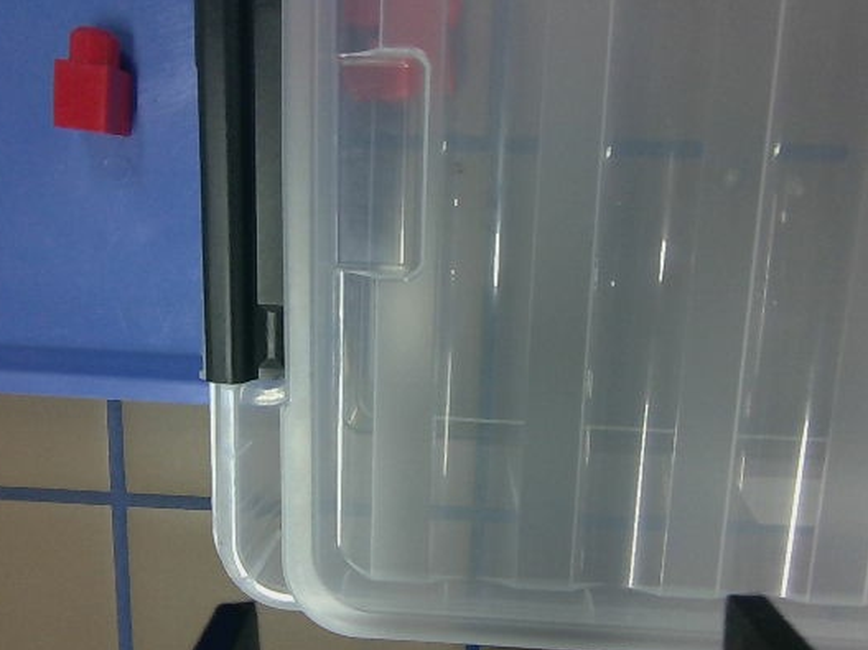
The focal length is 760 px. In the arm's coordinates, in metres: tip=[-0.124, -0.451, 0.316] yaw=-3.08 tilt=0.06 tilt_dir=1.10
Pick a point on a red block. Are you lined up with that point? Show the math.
Red block: at (91, 88)
Going straight down, the gripper lands at: (466, 349)
Error right in the image ≈ -0.208 m
Error up in the image ≈ 0.156 m
Image right, in the arm's axes = (cos(yaw), sin(yaw)) = (cos(-3.08), sin(-3.08)) = (-0.998, -0.062)
Image up, in the arm's axes = (-sin(yaw), cos(yaw)) = (0.062, -0.998)
Move = error right × image right + error up × image up = -0.208 × (-0.998, -0.062) + 0.156 × (0.062, -0.998) = (0.217, -0.143) m
Goal = tip + move = (-0.124, -0.451) + (0.217, -0.143) = (0.093, -0.594) m
Length of the move = √(0.217² + (-0.143)²) = 0.260 m
Lined up (within 0.02 m)? 0.260 ≥ 0.02, so no
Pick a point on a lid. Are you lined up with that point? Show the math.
Lid: at (48, 280)
Going straight down, the gripper lands at: (466, 349)
Error right in the image ≈ -0.261 m
Error up in the image ≈ 0.047 m
Image right, in the arm's axes = (cos(yaw), sin(yaw)) = (cos(-3.08), sin(-3.08)) = (-0.998, -0.062)
Image up, in the arm's axes = (-sin(yaw), cos(yaw)) = (0.062, -0.998)
Move = error right × image right + error up × image up = -0.261 × (-0.998, -0.062) + 0.047 × (0.062, -0.998) = (0.263, -0.031) m
Goal = tip + move = (-0.124, -0.451) + (0.263, -0.031) = (0.139, -0.482) m
Length of the move = √(0.263² + (-0.031)²) = 0.265 m
Lined up (within 0.02 m)? 0.265 ≥ 0.02, so no
